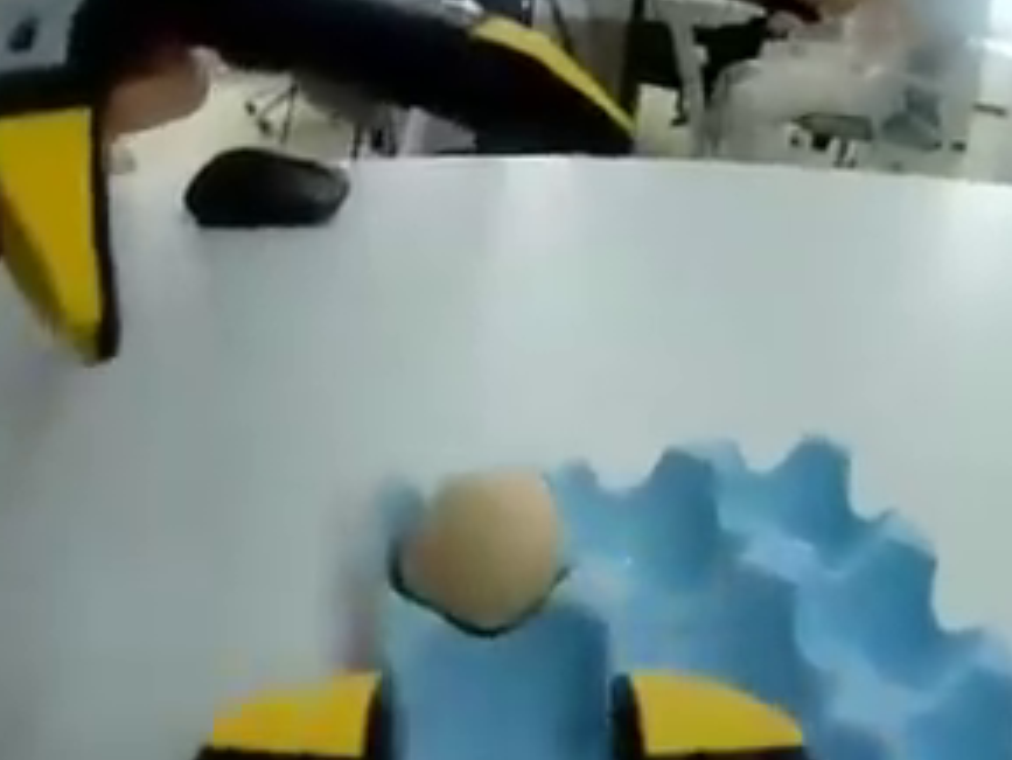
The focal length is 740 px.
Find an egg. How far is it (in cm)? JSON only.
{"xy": [488, 548], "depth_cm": 15.7}
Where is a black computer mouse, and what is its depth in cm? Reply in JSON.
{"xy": [267, 190], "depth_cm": 39.4}
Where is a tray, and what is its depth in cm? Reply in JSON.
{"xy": [845, 590], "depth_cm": 17.5}
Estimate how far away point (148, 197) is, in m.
0.436
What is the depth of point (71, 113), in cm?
11.9
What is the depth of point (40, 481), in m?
0.218
